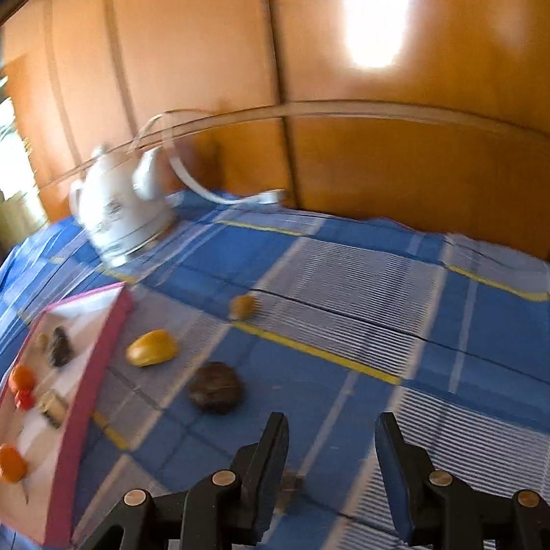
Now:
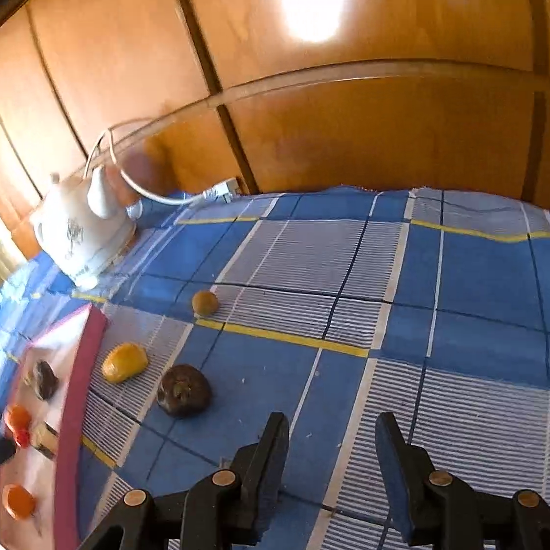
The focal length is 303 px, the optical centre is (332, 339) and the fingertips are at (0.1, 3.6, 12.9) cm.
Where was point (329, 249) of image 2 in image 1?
[368, 278]
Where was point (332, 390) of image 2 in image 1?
[360, 409]
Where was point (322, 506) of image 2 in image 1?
[340, 514]
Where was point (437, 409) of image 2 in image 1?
[455, 440]
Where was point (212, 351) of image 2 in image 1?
[248, 355]
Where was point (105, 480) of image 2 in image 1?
[114, 461]
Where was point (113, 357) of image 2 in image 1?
[141, 340]
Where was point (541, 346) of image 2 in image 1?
[548, 397]
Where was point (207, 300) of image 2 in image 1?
[246, 305]
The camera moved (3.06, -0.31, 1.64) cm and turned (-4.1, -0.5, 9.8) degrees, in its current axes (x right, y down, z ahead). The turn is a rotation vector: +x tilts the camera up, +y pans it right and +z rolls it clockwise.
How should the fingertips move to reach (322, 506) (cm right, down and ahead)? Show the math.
Same point in image 1: (340, 514)
Lens distortion: too large to triangulate
Depth by eye ≈ 16.0 cm
Right of the camera ≈ -0.6 cm
Down from the camera ≈ 9.8 cm
From the fingertips = (right, down, depth) − fingertips = (-0.6, 9.8, 16.0) − (0.1, 3.6, 12.9) = (-0.7, 6.2, 3.1) cm
If I closed now, would that point be between the fingertips? no
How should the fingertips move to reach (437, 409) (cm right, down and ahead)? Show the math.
Same point in image 1: (455, 440)
Lens distortion: too large to triangulate
Depth by eye ≈ 18.1 cm
Right of the camera ≈ 6.7 cm
Down from the camera ≈ 4.4 cm
From the fingertips = (right, down, depth) − fingertips = (6.7, 4.4, 18.1) − (0.1, 3.6, 12.9) = (6.6, 0.8, 5.2) cm
If I closed now, would that point be between the fingertips? no
